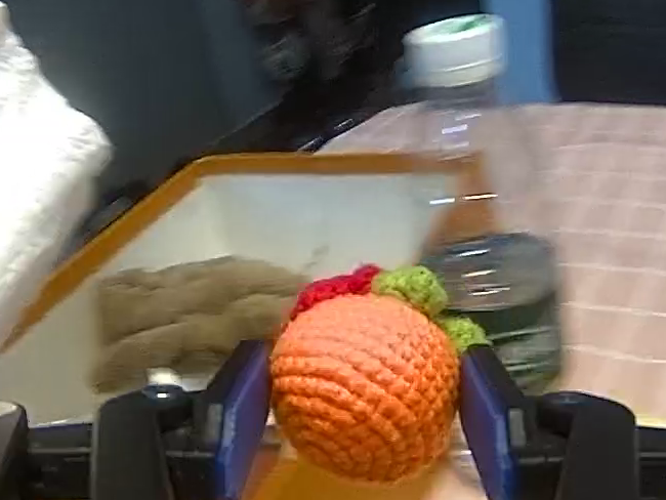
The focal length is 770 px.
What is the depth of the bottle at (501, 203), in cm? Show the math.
Actual span ≈ 4.3 cm
Opposite edges: (440, 210), (547, 199)
Span in the image = √((547 − 440)² + (210 − 199)²) = 108 px
Distance = focal length × actual span ÷ span in the image = 770 × 4.3 ÷ 108 = 30.7 cm
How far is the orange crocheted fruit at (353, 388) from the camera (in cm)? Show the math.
Actual span ≈ 3.2 cm
Opposite edges: (273, 388), (457, 388)
Span in the image = 457 − 273 = 184 px
Distance = focal length × actual span ÷ span in the image = 770 × 3.2 ÷ 184 = 13.4 cm
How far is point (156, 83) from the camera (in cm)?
264.8
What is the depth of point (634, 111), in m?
0.739
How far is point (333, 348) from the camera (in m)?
0.129
